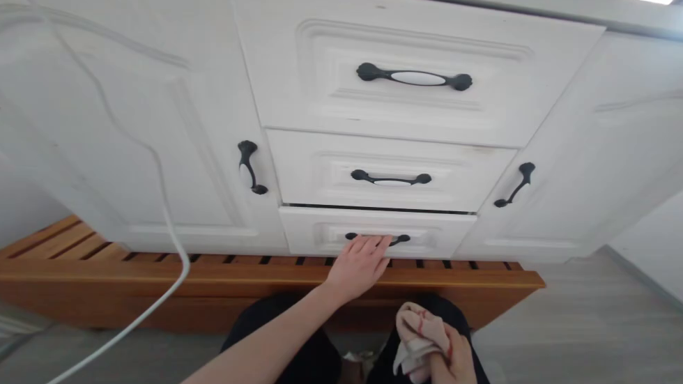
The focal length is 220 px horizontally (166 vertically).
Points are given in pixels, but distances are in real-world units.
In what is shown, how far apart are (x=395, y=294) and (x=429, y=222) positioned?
0.349 meters

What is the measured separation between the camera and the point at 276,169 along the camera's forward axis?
39.7 cm

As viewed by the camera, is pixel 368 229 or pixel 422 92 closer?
pixel 422 92

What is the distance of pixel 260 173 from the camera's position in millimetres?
412

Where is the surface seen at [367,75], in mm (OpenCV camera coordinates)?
(28, -176, 225)

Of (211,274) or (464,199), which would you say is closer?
(464,199)

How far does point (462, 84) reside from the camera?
8.20 inches

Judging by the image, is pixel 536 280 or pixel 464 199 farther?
pixel 536 280

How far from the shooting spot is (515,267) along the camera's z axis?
0.595 m

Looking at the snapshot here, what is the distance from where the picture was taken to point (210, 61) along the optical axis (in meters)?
0.260

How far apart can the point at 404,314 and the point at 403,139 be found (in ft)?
1.173

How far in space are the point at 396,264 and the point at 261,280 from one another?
1.121 ft

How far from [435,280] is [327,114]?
0.623m

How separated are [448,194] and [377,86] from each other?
28.6 cm

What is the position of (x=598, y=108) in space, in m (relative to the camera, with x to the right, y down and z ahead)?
(0.367, -0.156, 0.219)

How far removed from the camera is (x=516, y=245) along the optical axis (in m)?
0.527

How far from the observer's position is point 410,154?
0.325 metres

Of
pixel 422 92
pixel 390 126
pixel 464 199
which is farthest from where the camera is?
pixel 464 199

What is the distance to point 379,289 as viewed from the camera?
647 mm

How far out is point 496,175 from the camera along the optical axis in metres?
0.339

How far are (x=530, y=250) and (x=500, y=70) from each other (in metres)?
0.638

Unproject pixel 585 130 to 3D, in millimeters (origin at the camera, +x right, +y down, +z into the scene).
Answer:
(381, -124, 252)

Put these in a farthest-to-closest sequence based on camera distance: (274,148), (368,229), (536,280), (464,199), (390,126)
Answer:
(536,280)
(368,229)
(464,199)
(274,148)
(390,126)
